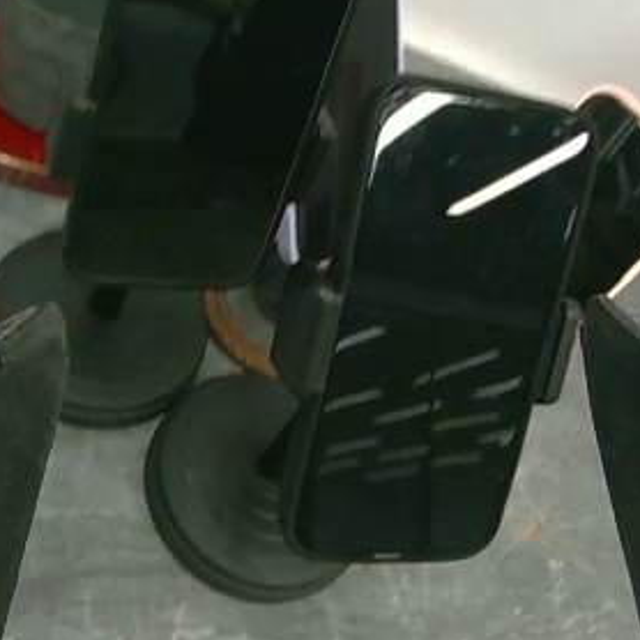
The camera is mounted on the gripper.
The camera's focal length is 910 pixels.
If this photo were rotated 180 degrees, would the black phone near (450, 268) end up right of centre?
no

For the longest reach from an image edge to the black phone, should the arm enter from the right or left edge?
left

